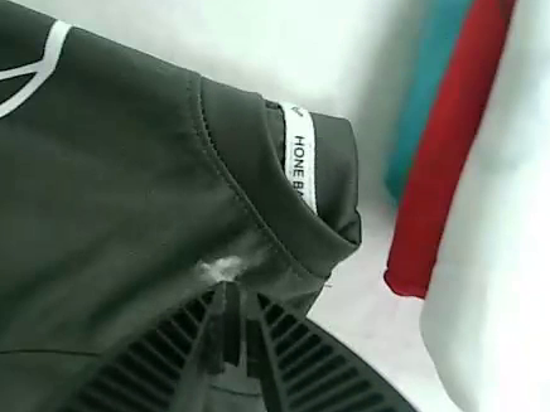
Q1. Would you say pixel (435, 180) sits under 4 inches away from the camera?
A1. no

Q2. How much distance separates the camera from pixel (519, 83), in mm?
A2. The depth is 157 millimetres.

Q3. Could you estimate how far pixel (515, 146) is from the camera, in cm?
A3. I'd say 15.5 centimetres.

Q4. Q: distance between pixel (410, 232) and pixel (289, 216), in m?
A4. I'd say 0.039 metres.

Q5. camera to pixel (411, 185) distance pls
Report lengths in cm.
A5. It's 17.7 centimetres away.

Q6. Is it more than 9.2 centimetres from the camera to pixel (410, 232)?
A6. yes

